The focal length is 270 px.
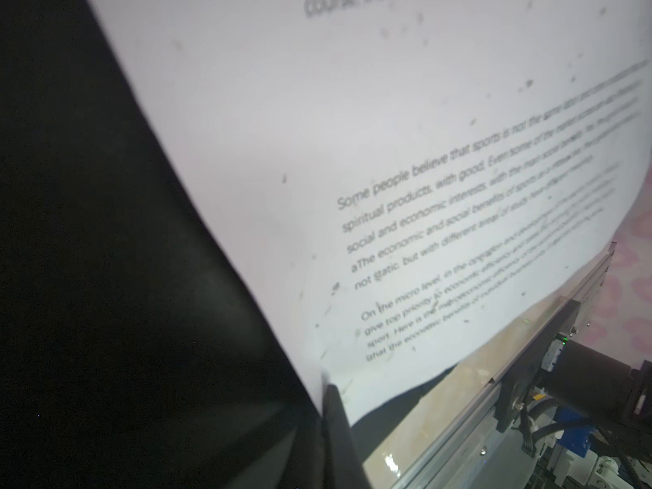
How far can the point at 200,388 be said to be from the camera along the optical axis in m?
0.068

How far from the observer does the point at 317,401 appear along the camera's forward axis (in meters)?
0.085

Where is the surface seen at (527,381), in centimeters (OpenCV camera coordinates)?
(20.7, 13.2, 28.4)

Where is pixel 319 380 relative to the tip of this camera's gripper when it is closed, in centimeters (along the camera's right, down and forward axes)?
(0.0, -0.8, -0.2)

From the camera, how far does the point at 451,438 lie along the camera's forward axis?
0.216 m

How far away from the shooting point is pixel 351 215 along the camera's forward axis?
68 mm

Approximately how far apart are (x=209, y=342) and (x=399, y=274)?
0.058 meters

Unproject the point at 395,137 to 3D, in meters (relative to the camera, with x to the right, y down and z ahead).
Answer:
(0.016, -0.023, 0.064)

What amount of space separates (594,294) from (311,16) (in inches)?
25.57

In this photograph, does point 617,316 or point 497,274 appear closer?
point 497,274

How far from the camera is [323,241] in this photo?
69 millimetres

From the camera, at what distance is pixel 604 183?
5.54 inches

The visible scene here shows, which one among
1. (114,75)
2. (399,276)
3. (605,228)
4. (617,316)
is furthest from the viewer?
(617,316)

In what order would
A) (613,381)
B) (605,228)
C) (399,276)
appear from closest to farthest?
1. (399,276)
2. (605,228)
3. (613,381)

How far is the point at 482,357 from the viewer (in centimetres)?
20.5

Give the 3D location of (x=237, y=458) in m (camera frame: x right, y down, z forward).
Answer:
(-0.026, 0.060, 0.081)

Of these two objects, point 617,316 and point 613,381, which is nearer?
point 613,381

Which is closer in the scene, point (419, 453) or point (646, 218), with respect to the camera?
point (419, 453)

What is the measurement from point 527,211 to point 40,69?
5.49 inches

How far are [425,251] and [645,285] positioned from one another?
2.122 ft

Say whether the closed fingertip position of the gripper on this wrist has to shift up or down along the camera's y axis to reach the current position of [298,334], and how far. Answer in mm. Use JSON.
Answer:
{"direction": "up", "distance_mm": 26}

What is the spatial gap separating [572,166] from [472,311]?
0.069 meters

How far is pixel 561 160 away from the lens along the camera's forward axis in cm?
10.6

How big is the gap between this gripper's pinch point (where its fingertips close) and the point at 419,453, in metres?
0.134

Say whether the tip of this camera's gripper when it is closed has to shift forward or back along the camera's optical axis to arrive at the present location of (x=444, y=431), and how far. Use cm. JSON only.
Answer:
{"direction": "forward", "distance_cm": 10.6}

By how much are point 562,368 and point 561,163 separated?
27.8cm

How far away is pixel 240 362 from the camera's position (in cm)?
7.2
